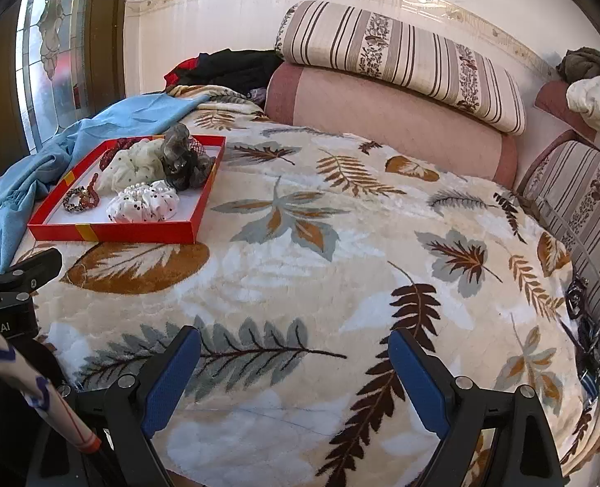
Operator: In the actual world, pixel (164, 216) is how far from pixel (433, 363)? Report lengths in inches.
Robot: About 11.4 in.
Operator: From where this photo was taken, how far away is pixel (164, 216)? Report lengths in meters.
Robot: About 0.264 m.
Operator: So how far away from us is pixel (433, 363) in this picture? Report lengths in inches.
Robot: About 3.1 in.
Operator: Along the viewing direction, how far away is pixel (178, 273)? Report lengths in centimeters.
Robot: About 22.2 cm.
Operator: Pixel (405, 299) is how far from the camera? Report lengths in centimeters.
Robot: About 24.2 cm.
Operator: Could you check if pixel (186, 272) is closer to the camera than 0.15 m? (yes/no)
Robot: No.
